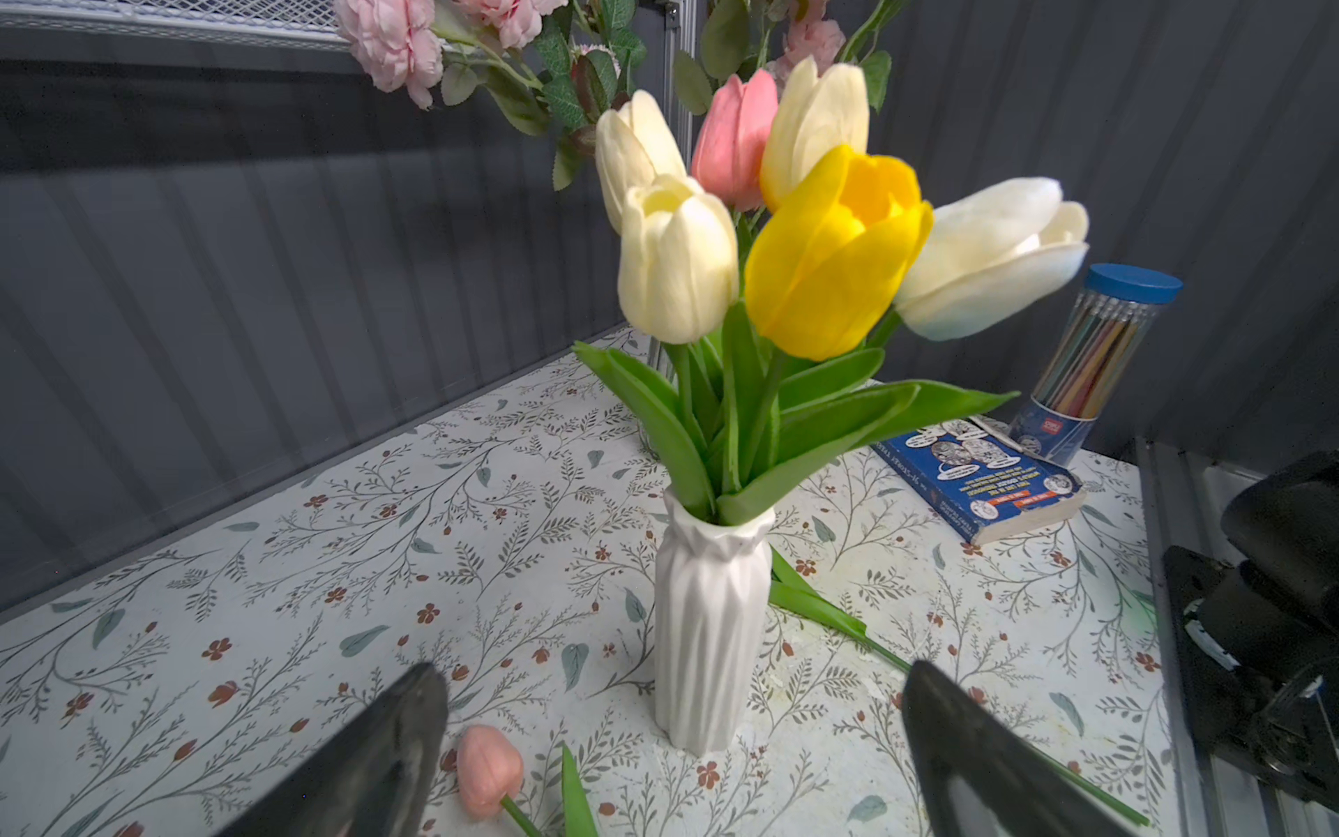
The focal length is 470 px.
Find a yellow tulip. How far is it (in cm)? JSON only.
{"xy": [844, 236], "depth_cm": 9.4}
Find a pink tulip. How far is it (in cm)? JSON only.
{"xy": [490, 765], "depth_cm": 26.2}
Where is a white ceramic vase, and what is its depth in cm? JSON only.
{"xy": [713, 562], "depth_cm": 21.2}
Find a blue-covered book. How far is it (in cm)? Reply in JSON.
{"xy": [992, 489], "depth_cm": 46.1}
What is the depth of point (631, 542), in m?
0.429
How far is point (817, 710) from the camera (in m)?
0.318
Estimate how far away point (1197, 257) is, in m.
0.492
